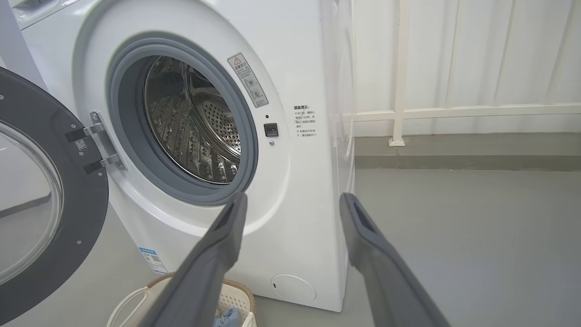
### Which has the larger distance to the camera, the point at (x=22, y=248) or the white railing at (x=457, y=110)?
white railing at (x=457, y=110)

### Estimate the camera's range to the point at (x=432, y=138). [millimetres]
1044

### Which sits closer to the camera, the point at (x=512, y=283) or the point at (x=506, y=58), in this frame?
point at (x=512, y=283)

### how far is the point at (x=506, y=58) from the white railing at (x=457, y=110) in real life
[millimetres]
216

